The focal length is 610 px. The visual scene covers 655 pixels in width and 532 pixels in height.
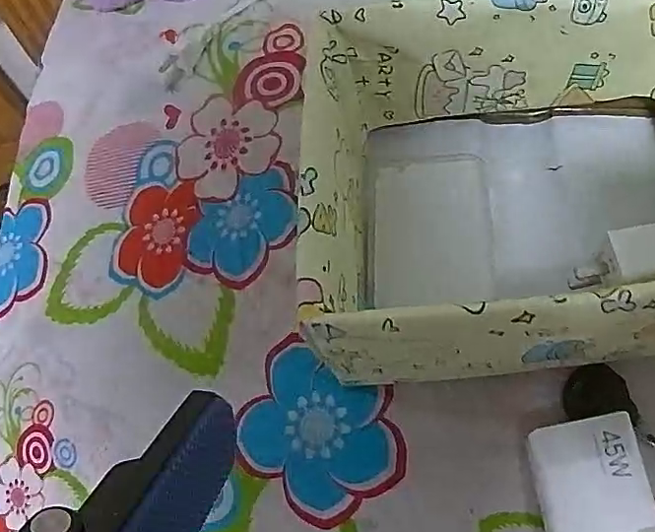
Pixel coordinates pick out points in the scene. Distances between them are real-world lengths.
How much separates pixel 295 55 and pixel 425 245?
0.621 ft

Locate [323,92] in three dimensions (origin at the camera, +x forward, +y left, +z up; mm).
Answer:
(250, 3, 73)

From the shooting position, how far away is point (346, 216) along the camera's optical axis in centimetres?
25.4

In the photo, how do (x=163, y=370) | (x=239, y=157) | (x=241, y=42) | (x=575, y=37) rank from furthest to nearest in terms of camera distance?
(x=241, y=42), (x=239, y=157), (x=163, y=370), (x=575, y=37)

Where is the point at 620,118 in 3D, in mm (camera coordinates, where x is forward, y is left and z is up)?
(312, -167, 86)

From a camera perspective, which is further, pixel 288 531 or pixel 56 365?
pixel 56 365

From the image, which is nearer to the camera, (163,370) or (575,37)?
(575,37)

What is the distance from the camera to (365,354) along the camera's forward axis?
0.230 m

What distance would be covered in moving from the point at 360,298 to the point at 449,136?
0.120 metres

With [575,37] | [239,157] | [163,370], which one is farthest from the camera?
[239,157]

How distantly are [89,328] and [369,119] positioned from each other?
0.663ft

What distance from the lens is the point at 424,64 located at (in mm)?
281

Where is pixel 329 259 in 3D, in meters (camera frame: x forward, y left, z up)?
(0.226, -0.001, 0.002)

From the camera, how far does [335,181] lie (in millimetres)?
246

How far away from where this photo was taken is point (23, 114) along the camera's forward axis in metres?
0.641

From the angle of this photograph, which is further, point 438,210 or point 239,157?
point 239,157

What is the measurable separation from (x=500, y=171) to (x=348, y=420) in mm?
154

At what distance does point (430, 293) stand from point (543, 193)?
95mm

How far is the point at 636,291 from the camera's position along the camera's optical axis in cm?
18.5

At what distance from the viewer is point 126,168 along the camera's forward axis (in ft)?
1.244

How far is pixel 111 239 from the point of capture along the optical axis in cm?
35.9

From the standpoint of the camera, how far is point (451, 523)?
0.257 m

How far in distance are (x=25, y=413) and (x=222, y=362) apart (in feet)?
0.440
